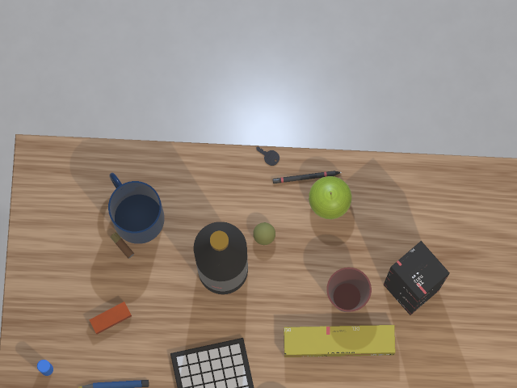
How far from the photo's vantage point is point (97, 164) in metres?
3.475

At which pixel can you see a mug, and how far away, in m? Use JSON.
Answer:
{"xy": [136, 211], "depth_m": 3.455}

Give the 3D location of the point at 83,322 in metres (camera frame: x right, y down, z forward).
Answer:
(-0.306, 0.224, 3.422)

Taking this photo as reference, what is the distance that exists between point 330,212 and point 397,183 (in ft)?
0.483

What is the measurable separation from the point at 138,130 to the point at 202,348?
1.056 metres

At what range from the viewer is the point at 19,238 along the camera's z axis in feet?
11.319

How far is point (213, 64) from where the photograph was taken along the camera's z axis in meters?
4.385

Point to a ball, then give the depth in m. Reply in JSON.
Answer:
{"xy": [264, 234], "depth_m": 3.411}

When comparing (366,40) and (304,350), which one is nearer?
(304,350)

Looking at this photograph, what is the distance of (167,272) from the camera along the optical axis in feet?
11.281

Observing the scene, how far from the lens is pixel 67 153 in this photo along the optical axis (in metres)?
3.479

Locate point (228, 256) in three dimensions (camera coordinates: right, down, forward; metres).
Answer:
(-0.049, 0.101, 3.171)

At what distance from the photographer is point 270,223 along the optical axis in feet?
11.334

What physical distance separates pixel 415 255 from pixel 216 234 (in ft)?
1.125

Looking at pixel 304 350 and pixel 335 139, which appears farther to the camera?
pixel 335 139

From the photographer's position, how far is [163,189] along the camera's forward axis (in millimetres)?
3467

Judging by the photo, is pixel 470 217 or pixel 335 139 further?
pixel 335 139

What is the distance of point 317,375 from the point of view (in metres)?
3.403

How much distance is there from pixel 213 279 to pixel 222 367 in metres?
0.203
